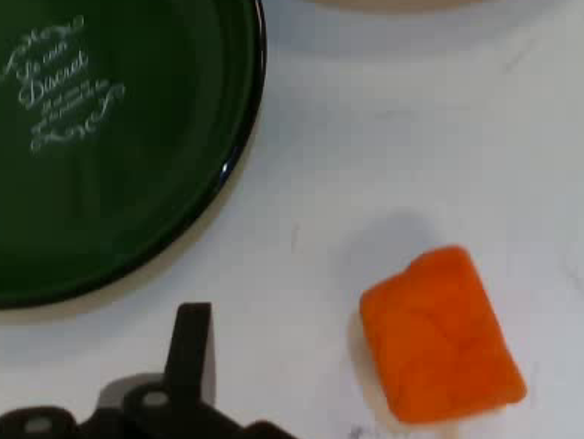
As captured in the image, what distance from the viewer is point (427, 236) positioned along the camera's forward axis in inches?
15.45

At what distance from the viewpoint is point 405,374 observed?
1.144 ft

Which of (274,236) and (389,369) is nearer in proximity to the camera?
(389,369)

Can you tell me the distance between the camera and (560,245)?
384mm

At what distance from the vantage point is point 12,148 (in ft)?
1.408

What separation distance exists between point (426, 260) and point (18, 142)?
8.00 inches

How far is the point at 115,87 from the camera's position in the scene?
42.9 centimetres

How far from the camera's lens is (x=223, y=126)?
401mm

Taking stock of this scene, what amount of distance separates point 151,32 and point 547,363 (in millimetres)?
233

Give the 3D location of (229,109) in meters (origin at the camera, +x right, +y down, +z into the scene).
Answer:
(-0.028, -0.049, 0.403)

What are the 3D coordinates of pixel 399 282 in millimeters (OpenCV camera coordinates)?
(42, 25, 362)

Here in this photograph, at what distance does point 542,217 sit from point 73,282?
20.0 centimetres

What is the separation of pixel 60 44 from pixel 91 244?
4.19 inches

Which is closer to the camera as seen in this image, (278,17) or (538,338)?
(538,338)

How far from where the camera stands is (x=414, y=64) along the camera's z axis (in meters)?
0.413

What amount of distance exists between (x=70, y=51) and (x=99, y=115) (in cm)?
3.9

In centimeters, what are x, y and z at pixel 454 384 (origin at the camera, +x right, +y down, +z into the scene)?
(6.0, 6.1, 34.4)

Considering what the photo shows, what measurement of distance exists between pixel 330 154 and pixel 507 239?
84 mm

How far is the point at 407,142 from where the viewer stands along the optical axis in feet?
1.326

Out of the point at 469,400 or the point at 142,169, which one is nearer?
the point at 469,400

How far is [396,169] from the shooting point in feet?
1.318
